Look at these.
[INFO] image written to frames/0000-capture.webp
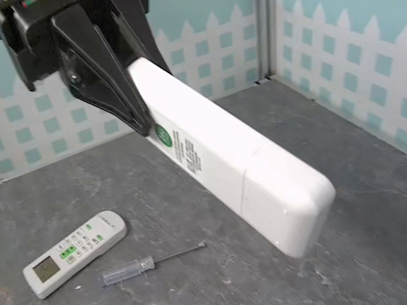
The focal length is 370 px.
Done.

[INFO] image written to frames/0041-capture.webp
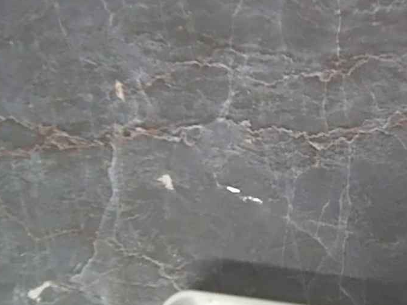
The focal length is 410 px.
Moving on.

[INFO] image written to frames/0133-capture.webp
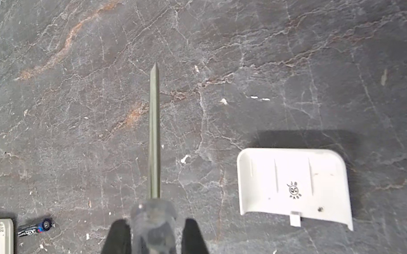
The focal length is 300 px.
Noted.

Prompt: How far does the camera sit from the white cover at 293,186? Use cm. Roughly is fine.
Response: Approx. 18 cm

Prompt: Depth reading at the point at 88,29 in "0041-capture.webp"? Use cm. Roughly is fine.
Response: Approx. 14 cm

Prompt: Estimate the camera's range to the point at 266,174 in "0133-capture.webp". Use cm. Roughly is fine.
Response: Approx. 18 cm

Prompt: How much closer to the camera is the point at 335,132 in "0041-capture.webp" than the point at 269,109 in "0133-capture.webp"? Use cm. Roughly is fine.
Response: 7 cm

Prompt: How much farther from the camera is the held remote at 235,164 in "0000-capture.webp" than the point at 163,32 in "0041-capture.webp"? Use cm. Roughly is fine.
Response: 4 cm

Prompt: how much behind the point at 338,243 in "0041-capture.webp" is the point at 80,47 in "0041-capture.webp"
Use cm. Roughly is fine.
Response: Approx. 3 cm

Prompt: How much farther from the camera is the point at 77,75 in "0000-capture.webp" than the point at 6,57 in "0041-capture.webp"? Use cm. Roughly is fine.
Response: 8 cm

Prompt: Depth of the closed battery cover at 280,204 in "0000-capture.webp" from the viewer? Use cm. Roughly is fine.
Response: Approx. 17 cm

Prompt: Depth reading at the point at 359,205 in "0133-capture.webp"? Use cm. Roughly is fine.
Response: Approx. 17 cm

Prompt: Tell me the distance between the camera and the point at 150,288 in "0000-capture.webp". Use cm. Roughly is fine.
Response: Approx. 45 cm

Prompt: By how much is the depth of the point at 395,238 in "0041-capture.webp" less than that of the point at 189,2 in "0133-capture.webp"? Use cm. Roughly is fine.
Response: 11 cm

